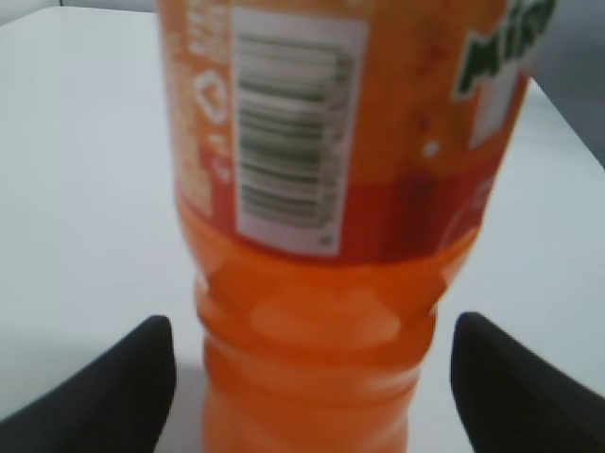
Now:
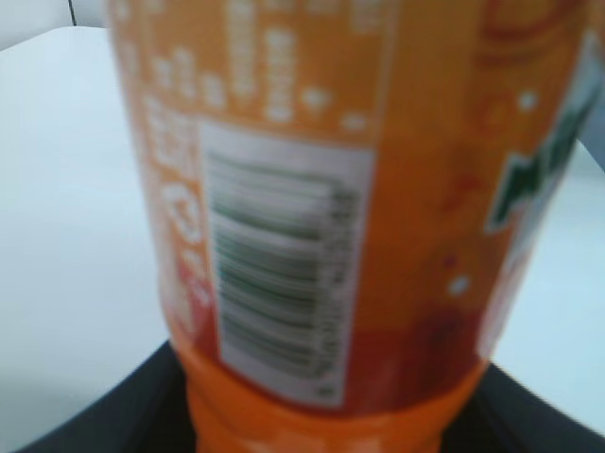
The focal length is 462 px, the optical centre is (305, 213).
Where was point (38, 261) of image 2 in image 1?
[42, 227]
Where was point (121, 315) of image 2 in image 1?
[125, 274]
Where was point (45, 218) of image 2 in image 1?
[46, 187]
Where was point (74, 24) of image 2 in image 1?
[61, 5]
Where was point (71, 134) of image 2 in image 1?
[66, 109]
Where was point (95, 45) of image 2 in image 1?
[84, 24]
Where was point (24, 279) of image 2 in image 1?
[29, 243]
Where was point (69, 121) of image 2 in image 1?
[63, 96]
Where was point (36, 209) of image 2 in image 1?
[36, 178]
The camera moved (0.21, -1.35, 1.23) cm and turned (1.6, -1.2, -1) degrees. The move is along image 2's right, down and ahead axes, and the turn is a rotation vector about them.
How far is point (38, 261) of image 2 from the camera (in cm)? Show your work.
Same point in image 1: (42, 227)
Lens distortion: small
With the camera's turn undone = (42, 227) rotated by (-1.6, 1.2, 1) degrees = (54, 235)
Parallax in y = 235 - 261 = -26 px
Pixels from centre = 235 - 213 = 22 px
Depth = (focal length × move down - pixels from centre × move ahead) / parallax = (462 × (-1.35) - 22 × 1.23) / (-26) = (-623.7 - 27.06) / (-26) = -650.76 / (-26) = 25.0 cm
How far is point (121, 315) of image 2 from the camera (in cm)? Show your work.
Same point in image 1: (125, 274)
Lens distortion: small
With the camera's turn undone = (125, 274) rotated by (-1.6, 1.2, 1) degrees = (134, 284)
Parallax in y = 284 - 315 = -31 px
Pixels from centre = 284 - 213 = 71 px
Depth = (focal length × move down - pixels from centre × move ahead) / parallax = (462 × (-1.35) - 71 × 1.23) / (-31) = (-623.7 - 87.33) / (-31) = -711.03 / (-31) = 22.9 cm
